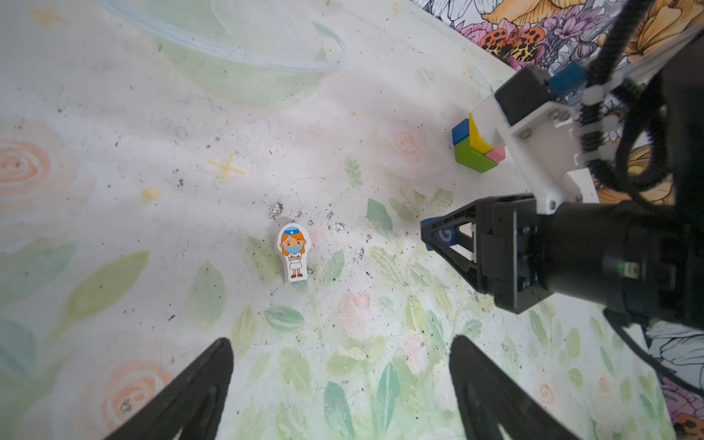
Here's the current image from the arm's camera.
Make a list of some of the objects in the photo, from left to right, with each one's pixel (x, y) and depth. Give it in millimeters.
1. wooden nurse figurine: [293, 240], 228 mm
2. colorful cube puzzle: [471, 151], 371 mm

